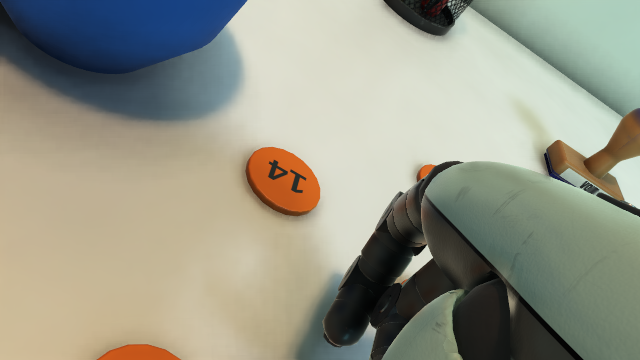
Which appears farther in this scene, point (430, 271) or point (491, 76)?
point (491, 76)

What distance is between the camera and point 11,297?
15.7cm

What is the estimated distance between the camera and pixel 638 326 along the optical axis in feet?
0.207

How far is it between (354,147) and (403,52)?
0.465ft

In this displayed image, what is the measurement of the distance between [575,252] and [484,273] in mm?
19

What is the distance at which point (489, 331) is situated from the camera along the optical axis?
0.274 feet

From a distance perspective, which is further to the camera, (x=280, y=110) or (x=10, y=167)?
(x=280, y=110)

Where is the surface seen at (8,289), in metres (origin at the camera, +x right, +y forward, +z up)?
(-0.087, 0.158, -0.031)

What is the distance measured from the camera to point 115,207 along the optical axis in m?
0.194

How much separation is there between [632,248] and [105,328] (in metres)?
0.143

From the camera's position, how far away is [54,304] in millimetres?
162

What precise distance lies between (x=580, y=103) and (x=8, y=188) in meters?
0.538

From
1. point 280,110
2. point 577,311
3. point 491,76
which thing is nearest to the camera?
point 577,311

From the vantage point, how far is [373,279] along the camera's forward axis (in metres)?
0.185

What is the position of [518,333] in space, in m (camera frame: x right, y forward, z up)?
(0.027, 0.078, -0.021)

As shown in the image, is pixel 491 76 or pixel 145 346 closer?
pixel 145 346

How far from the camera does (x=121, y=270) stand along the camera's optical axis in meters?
0.180

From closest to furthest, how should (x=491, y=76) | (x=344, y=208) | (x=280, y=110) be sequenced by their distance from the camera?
(x=344, y=208) → (x=280, y=110) → (x=491, y=76)

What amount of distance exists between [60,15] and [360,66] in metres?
0.206

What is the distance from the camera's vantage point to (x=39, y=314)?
15.8 centimetres

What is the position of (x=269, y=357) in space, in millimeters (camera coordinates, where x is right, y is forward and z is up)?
(-17, 190, -59)

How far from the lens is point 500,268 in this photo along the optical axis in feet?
0.292

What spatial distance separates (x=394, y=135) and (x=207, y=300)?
0.566 ft
